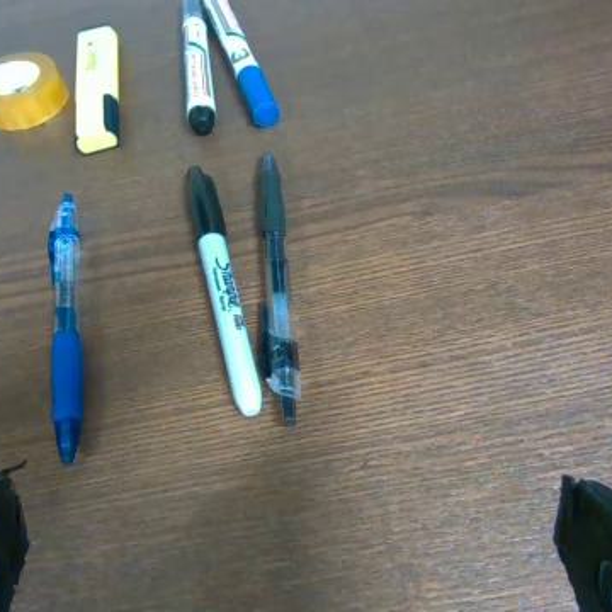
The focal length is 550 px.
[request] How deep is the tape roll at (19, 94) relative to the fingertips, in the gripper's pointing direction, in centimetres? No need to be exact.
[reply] 27 cm along the approach axis.
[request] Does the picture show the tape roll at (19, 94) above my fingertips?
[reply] Yep.
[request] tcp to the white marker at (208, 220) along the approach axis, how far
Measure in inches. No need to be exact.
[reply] 7 in in the pointing direction.
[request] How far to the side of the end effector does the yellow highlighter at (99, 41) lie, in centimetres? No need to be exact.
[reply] Looks like 13 cm to the left.
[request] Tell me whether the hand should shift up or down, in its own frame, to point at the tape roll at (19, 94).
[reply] Move the gripper up.
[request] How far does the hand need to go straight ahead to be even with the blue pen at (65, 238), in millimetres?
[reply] About 181 mm.
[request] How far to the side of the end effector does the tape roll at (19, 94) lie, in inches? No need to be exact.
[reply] Estimate: 6 in to the left.
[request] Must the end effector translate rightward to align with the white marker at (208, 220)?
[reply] Nope
